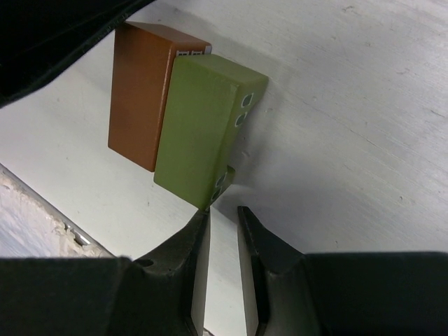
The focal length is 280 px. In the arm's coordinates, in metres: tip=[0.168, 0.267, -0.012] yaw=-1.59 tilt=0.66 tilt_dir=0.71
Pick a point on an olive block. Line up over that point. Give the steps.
Olive block: at (203, 133)
Spot straight below the gripper: (231, 201)
Error right in the picture ~ 0.002 m
Error up in the picture ~ 0.046 m
Picture right, in the arm's axes = (cos(yaw), sin(yaw)) = (cos(-1.59), sin(-1.59)) = (-0.019, -1.000)
Picture up, in the arm's axes = (-sin(yaw), cos(yaw)) = (1.000, -0.019)
Move = error right * picture right + error up * picture up = 0.002 * (-0.019, -1.000) + 0.046 * (1.000, -0.019) = (0.046, -0.003) m
Goal = tip + move = (0.168, 0.267) + (0.046, -0.003) = (0.214, 0.264) m
Distance to move = sqrt(0.046**2 + (-0.003)**2) = 0.046 m
Already lined up (within 0.02 m)? 0.046 >= 0.02, so no
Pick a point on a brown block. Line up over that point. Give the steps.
Brown block: at (143, 91)
Spot straight below the gripper: (231, 201)
Error right in the picture ~ -0.026 m
Error up in the picture ~ 0.061 m
Picture right, in the arm's axes = (cos(yaw), sin(yaw)) = (cos(-1.59), sin(-1.59)) = (-0.019, -1.000)
Picture up, in the arm's axes = (-sin(yaw), cos(yaw)) = (1.000, -0.019)
Move = error right * picture right + error up * picture up = -0.026 * (-0.019, -1.000) + 0.061 * (1.000, -0.019) = (0.061, 0.025) m
Goal = tip + move = (0.168, 0.267) + (0.061, 0.025) = (0.229, 0.292) m
Distance to move = sqrt(0.061**2 + 0.025**2) = 0.066 m
Already lined up (within 0.02 m)? 0.066 >= 0.02, so no
